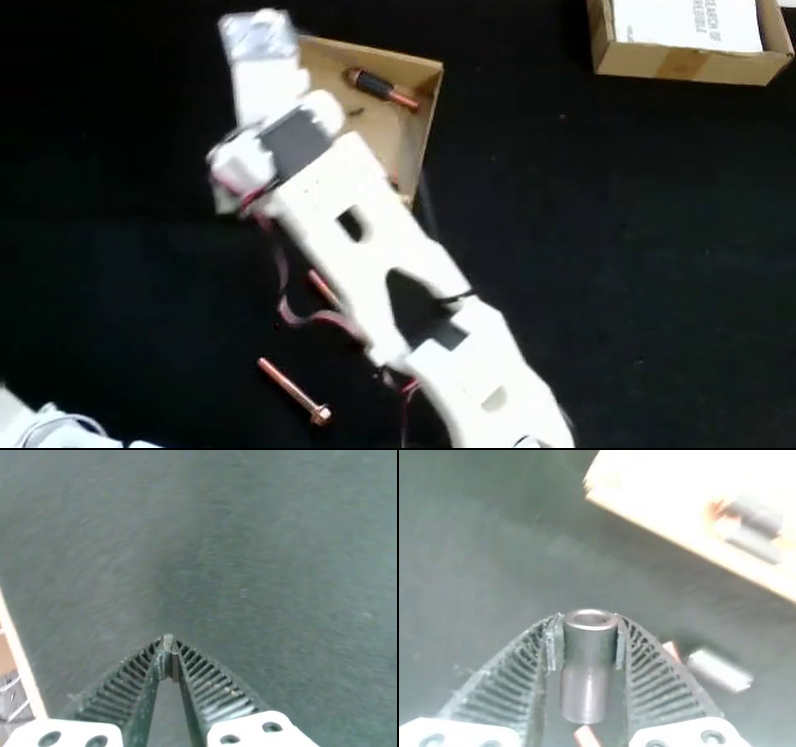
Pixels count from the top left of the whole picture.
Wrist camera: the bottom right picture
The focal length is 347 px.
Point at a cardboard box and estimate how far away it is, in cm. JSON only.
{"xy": [674, 484], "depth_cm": 21.9}
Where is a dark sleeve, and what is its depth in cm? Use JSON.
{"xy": [584, 670], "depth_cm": 12.0}
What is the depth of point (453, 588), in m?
0.256
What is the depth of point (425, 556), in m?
0.258
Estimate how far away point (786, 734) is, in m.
0.222
